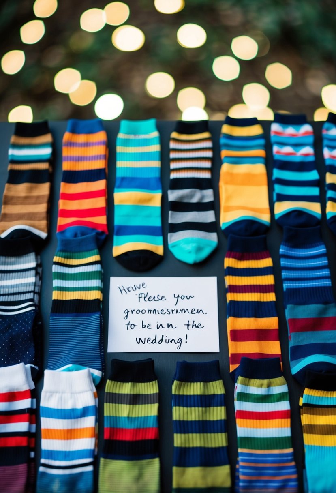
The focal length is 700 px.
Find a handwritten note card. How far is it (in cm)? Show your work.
Location: (163, 315)
Endpoints: (109, 315), (217, 315)
Apparent span = 217 − 109 = 108 px
True span ≈ 16.3 cm
Depth = focal length × true span / apparent span = 700 × 16.3 / 108 = 105.6 cm
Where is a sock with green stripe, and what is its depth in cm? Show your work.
Location: (138, 196)
Endpoints: (138, 121), (138, 271)
Apparent span = 271 − 121 = 150 px
True span ≈ 24.1 cm
Depth = focal length × true span / apparent span = 700 × 24.1 / 150 = 112.5 cm
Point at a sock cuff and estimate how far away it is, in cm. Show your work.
Location: (132, 371)
Endpoints: (111, 371), (154, 371)
Apparent span = 154 − 111 = 43 px
True span ≈ 6.2 cm
Depth = focal length × true span / apparent span = 700 × 6.2 / 43 = 100.9 cm
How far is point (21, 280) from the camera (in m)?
1.062
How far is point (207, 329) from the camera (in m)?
1.043
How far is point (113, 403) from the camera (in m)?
0.988
